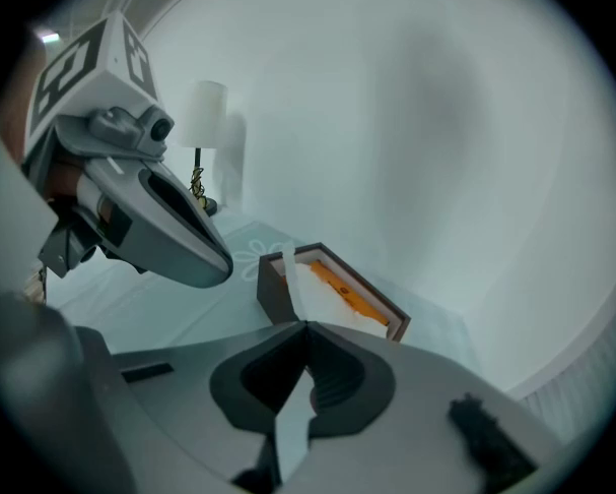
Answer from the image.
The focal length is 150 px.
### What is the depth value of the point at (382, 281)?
~402 mm.

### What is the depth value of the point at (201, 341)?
~174 mm.

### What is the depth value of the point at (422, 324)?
~303 mm.

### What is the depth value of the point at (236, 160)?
~418 mm.

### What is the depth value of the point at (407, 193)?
~302 mm.

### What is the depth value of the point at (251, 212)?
~485 mm.

